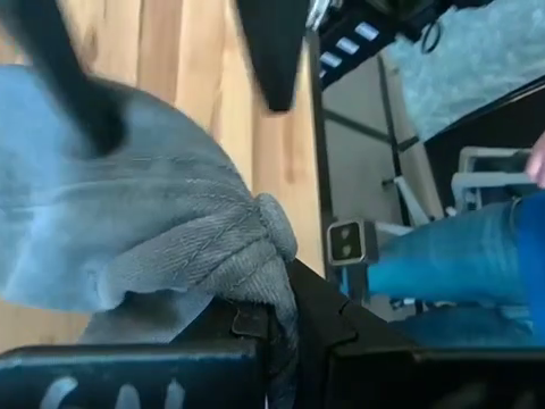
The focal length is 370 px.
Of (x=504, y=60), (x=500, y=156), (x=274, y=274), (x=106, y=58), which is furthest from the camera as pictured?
(x=504, y=60)

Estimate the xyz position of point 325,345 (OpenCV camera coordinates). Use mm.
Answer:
(8, 23, 61)

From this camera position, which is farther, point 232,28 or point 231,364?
point 232,28

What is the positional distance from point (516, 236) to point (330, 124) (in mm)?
1319

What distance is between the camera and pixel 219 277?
0.083 metres

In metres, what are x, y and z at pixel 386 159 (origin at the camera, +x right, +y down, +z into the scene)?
(0.653, -0.258, 2.181)

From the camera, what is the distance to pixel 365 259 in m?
0.377

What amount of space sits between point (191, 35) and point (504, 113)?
2105 millimetres

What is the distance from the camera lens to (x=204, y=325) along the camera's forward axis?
6.3cm

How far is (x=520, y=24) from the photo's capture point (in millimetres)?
2024

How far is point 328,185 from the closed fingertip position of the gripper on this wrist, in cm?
35.3

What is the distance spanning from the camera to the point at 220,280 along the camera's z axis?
83 mm

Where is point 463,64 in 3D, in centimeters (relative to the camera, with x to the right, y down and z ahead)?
(110.9, -81.7, 222.4)

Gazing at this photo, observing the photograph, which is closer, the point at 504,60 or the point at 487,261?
the point at 487,261

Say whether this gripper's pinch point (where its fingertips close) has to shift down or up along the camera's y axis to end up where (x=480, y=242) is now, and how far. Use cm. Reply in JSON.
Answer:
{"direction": "down", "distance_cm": 6.0}

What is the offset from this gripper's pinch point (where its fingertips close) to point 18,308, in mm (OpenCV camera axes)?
(-169, 48, 117)

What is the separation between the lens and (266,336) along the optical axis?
0.062 meters

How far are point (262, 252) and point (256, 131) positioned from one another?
32.9 cm

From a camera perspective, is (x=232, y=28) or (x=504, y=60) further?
(x=504, y=60)

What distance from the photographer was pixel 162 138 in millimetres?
109

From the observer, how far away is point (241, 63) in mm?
422

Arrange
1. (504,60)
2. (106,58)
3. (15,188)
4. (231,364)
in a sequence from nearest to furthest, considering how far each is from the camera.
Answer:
1. (231,364)
2. (15,188)
3. (106,58)
4. (504,60)

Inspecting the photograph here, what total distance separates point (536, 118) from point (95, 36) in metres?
2.163

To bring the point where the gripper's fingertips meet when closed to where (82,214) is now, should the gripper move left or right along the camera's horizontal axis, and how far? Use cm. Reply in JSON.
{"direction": "left", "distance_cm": 6.0}

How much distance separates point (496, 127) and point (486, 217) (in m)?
1.496

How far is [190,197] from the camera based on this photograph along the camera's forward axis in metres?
0.101

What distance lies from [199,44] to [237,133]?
10.5 centimetres
